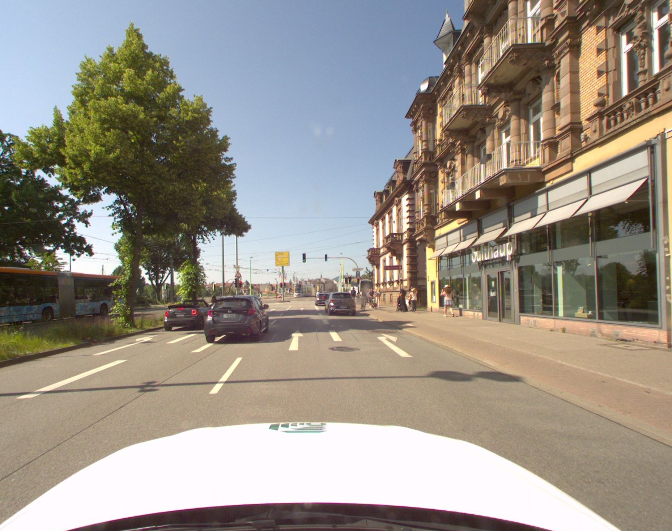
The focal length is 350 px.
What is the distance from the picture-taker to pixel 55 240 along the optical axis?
3577 cm

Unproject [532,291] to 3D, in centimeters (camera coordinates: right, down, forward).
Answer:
(745, 106, 1460)

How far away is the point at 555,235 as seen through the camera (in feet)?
41.9

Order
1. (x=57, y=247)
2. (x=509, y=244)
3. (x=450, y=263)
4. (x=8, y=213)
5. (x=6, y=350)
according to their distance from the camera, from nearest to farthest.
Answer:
1. (x=6, y=350)
2. (x=509, y=244)
3. (x=450, y=263)
4. (x=8, y=213)
5. (x=57, y=247)

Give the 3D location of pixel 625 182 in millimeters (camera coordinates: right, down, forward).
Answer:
(7159, -2008, 10003)

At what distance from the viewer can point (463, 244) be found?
18695 millimetres

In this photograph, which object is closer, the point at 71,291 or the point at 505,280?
the point at 505,280

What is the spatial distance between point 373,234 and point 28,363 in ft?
131

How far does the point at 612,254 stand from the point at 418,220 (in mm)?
14795

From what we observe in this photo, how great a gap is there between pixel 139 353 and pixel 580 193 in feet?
43.4

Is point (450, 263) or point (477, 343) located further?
point (450, 263)

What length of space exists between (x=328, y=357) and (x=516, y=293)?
994 centimetres

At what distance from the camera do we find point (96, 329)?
39.0 feet

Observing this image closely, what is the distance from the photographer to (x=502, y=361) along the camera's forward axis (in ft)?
25.9

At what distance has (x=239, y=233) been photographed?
2673 centimetres

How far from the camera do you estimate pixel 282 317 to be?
21.4m

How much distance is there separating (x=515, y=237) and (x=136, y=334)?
15764 mm

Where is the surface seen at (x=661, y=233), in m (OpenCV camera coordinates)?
(7.38, -0.69, 9.18)

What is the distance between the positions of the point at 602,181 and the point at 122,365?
13.1 m

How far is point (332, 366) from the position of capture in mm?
6960

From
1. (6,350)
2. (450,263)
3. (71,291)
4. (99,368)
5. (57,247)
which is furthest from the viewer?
(57,247)

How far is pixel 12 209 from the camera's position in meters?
33.4

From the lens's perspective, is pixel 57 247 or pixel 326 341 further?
pixel 57 247
